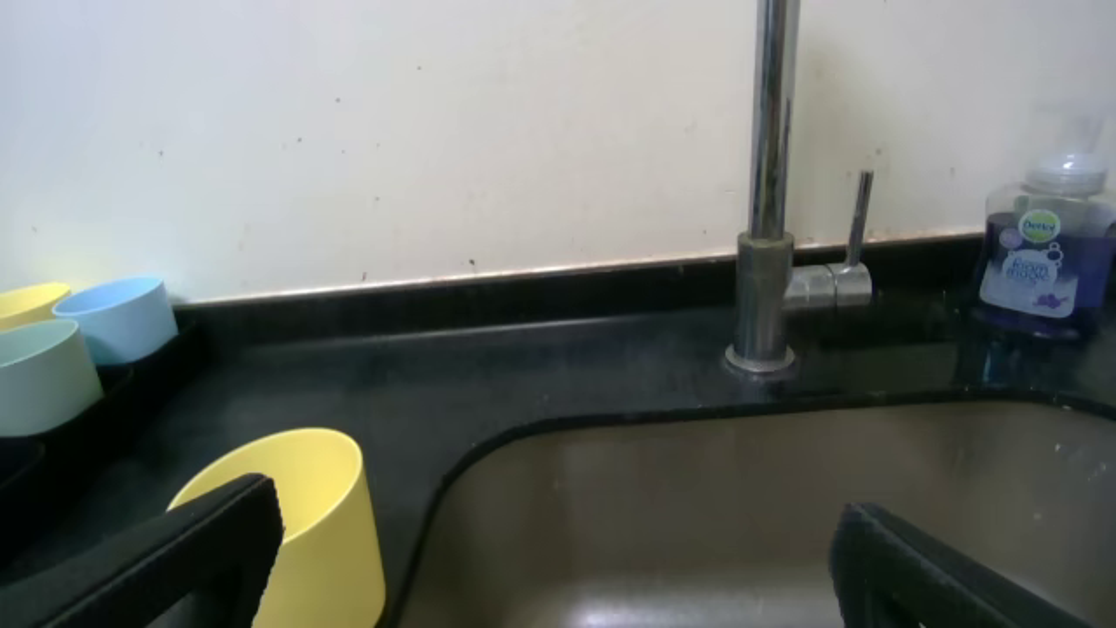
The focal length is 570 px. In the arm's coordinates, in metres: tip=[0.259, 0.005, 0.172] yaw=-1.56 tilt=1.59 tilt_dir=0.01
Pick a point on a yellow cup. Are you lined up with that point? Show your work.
Yellow cup: at (323, 592)
Going straight down, the gripper lands: below the picture
Error right in the picture ≈ -0.108 m
Error up in the picture ≈ 0.073 m
Picture right, in the arm's axes = (cos(yaw), sin(yaw)) = (cos(-1.56), sin(-1.56)) = (0.011, -1.000)
Picture up, in the arm's axes = (-sin(yaw), cos(yaw)) = (1.000, 0.011)
Move = error right · picture right + error up · picture up = -0.108 · (0.011, -1.000) + 0.073 · (1.000, 0.011) = (0.072, 0.109) m
Target = tip + move = (0.259, 0.005) + (0.072, 0.109) = (0.331, 0.114) m
Length of the move = √(0.072² + 0.109²) = 0.131 m
Lined up (within 0.02 m)? 0.131 ≥ 0.02, so no
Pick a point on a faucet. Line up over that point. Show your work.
Faucet: at (776, 288)
Going straight down, the gripper lands: below the picture
Error right in the picture ≈ 0.127 m
Error up in the picture ≈ 0.283 m
Picture right, in the arm's axes = (cos(yaw), sin(yaw)) = (cos(-1.56), sin(-1.56)) = (0.011, -1.000)
Picture up, in the arm's axes = (-sin(yaw), cos(yaw)) = (1.000, 0.011)
Move = error right · picture right + error up · picture up = 0.127 · (0.011, -1.000) + 0.283 · (1.000, 0.011) = (0.284, -0.124) m
Target = tip + move = (0.259, 0.005) + (0.284, -0.124) = (0.543, -0.119) m
Length of the move = √(0.284² + (-0.124)²) = 0.310 m
Lined up before the move (within 0.02 m)? 0.310 ≥ 0.02, so no
